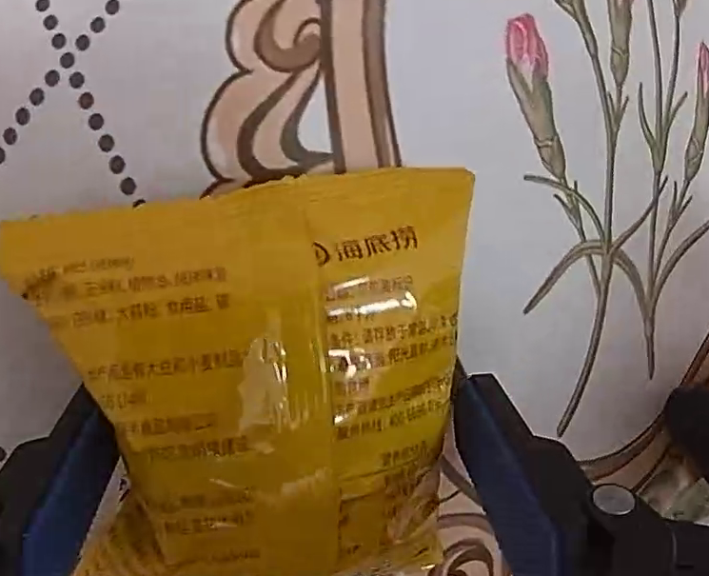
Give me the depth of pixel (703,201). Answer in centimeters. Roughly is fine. 16
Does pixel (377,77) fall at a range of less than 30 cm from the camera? Yes.
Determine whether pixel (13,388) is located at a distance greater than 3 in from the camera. Yes.
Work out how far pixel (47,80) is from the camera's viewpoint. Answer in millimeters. 99
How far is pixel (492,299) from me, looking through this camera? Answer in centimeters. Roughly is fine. 14
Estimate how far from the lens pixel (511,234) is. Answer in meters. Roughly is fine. 0.14
